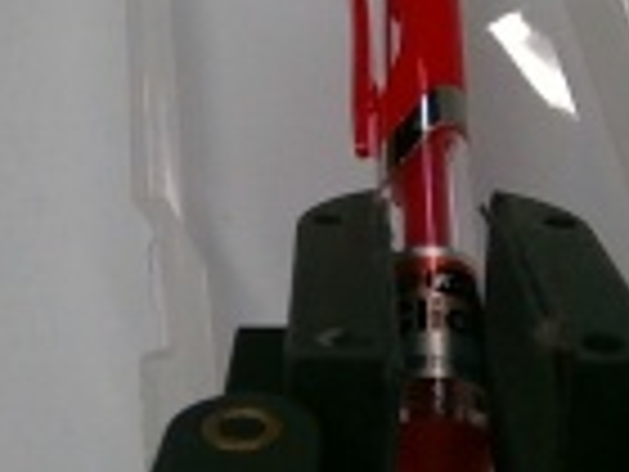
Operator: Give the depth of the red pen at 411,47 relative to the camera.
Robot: about 13.0 centimeters
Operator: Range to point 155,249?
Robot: about 14.8 centimeters
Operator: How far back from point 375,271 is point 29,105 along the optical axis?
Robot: about 7.8 centimeters
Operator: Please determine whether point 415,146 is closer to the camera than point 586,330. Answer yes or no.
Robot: no
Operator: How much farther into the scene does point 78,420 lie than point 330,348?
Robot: about 6.3 centimeters
